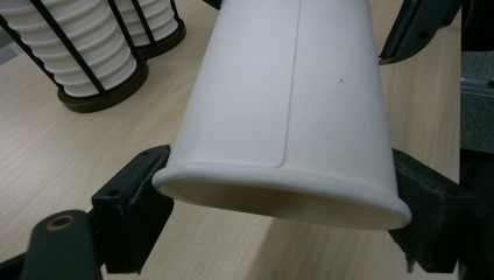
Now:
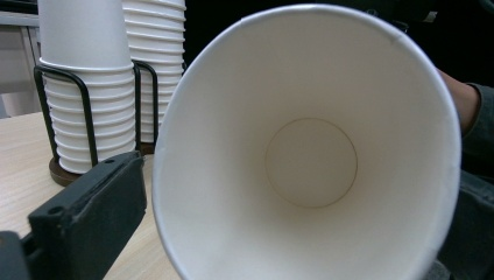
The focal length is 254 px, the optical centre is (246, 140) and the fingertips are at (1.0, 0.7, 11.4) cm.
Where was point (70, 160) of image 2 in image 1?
[71, 85]
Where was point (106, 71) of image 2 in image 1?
out of view
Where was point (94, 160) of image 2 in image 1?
[92, 78]
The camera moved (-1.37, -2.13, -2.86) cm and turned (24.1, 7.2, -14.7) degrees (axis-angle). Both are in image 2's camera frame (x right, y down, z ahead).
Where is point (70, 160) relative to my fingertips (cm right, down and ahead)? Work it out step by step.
Same point in image 1: (71, 85)
Lens distortion: small
Corrected for the turn = (71, 85) rotated by (-24.1, -7.2, 14.7) degrees = (36, 142)
Shift in x = 36 - 70 = -34 px
Pixels from centre = 36 - 246 = -210 px
Depth = (focal length × move right - pixels from centre × move ahead) / shift = (254 × (-1.37) - (-210) × (-2.86)) / (-34) = (-347.98 - 600.6) / (-34) = -948.58 / (-34) = 27.9 cm
Right of the camera ≈ -19.6 cm
Down from the camera ≈ 2.2 cm
From the fingertips = (right, down, depth) - fingertips = (-19.6, 2.2, 27.9) - (1.0, 0.7, 11.4) = (-20.6, 1.5, 16.5) cm
Would closing now pinch that exact spot? no
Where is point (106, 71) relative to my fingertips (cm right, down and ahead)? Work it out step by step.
Same point in image 1: out of view, so can't triangulate
Depth by eye ≈ 25.2 cm
Right of the camera ≈ -14.1 cm
Down from the camera ≈ -6.9 cm
From the fingertips = (right, down, depth) - fingertips = (-14.1, -6.9, 25.2) - (1.0, 0.7, 11.4) = (-15.1, -7.6, 13.8) cm
Would closing now pinch that exact spot? no
